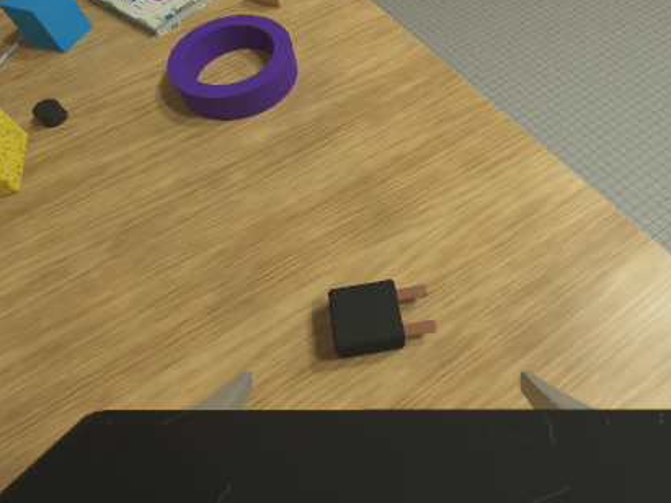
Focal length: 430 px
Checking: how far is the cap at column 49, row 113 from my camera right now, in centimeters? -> about 36.8 centimeters
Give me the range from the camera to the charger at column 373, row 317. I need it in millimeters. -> about 236 millimeters
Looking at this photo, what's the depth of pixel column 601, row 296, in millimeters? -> about 245 millimeters
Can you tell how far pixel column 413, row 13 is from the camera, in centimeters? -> about 155.7 centimeters
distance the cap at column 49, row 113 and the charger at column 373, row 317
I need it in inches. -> about 12.8 inches
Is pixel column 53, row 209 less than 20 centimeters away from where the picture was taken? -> nope
